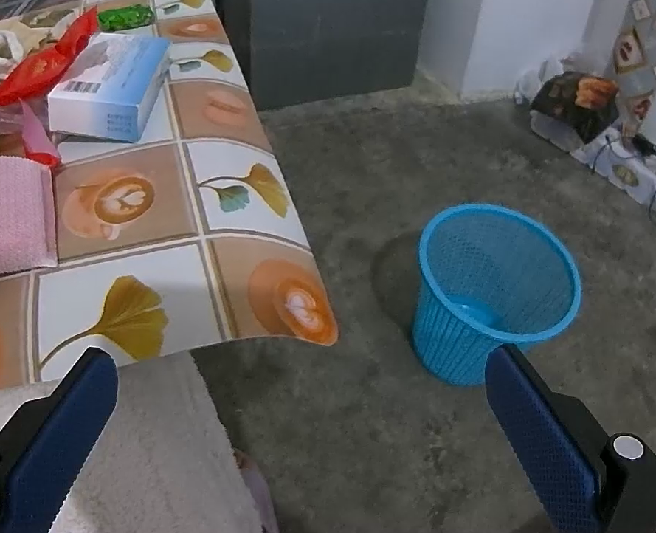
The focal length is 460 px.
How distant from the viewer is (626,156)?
106.0 centimetres

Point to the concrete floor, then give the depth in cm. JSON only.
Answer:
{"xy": [367, 482], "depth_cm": 58.5}

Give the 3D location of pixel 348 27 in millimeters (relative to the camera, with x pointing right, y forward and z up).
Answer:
(59, 1053, 608)

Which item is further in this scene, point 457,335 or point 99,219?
point 457,335

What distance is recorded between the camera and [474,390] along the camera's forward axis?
0.693 m

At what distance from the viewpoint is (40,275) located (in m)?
0.223

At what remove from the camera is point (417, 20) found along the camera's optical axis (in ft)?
3.679

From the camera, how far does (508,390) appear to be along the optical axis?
10.0 centimetres

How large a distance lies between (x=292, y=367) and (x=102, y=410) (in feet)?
1.958

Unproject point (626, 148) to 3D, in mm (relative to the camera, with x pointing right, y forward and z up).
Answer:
(859, 1067, 315)

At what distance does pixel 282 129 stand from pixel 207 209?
84.9 centimetres

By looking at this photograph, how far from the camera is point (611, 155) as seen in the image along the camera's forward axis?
1085 millimetres

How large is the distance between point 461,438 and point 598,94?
0.922m

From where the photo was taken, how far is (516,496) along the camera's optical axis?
587 millimetres

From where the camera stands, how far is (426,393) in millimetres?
682

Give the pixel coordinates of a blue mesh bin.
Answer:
(496, 290)

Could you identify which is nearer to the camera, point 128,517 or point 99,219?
point 128,517

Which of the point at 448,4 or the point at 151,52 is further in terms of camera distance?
the point at 448,4

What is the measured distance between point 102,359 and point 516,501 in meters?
0.682
